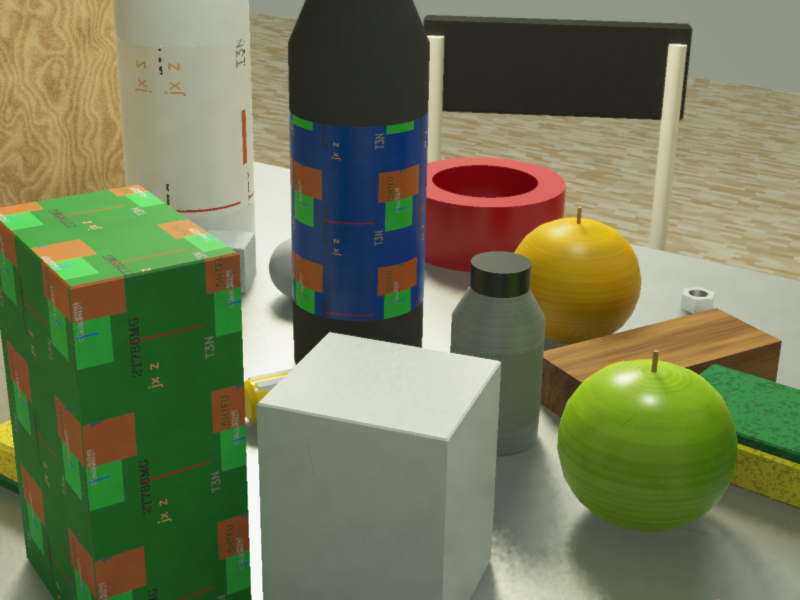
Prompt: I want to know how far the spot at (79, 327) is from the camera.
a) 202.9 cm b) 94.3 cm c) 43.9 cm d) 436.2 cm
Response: c

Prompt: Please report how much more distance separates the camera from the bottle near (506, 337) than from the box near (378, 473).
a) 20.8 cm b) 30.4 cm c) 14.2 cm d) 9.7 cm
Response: c

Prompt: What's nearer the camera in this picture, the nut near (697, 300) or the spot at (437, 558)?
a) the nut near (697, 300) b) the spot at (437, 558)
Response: b

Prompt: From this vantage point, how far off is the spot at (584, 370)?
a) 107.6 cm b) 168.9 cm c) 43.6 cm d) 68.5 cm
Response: d

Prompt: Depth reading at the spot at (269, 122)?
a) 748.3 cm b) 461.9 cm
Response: b

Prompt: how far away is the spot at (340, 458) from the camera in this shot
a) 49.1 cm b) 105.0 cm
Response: a

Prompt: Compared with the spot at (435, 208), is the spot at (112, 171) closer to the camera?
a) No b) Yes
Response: a

